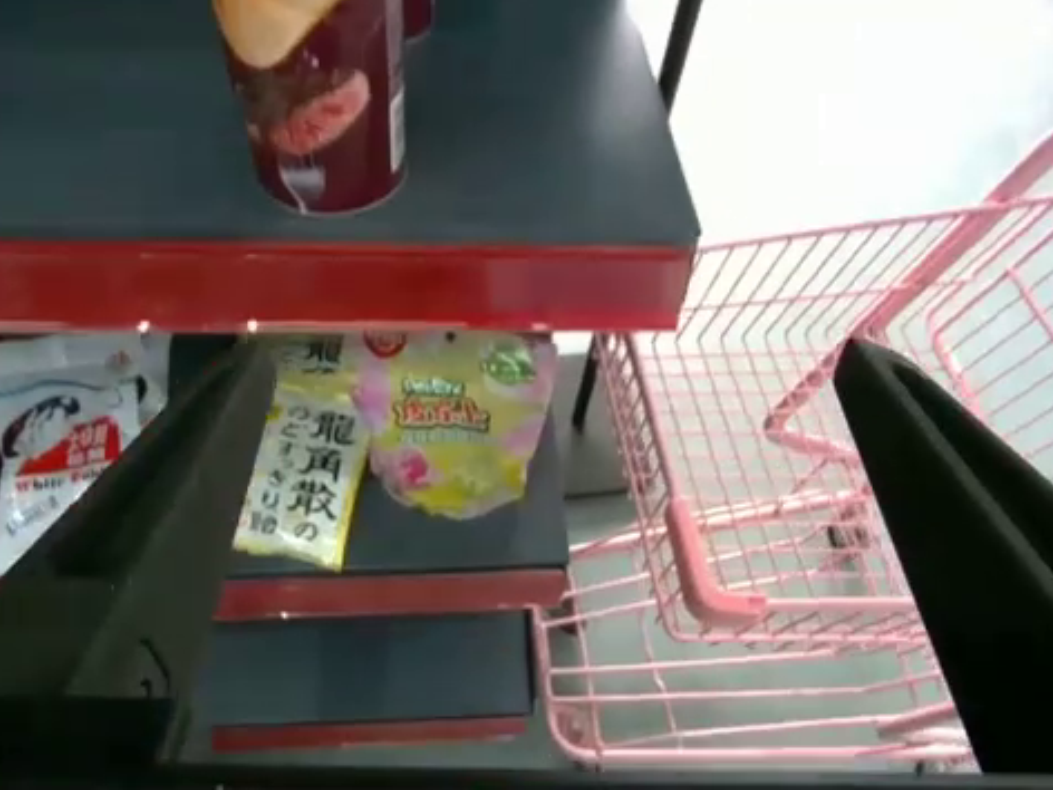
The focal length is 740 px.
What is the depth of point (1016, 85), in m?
2.226
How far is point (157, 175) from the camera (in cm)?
32.9
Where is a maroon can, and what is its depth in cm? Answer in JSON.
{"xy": [311, 34], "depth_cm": 24.7}
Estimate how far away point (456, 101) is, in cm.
36.8
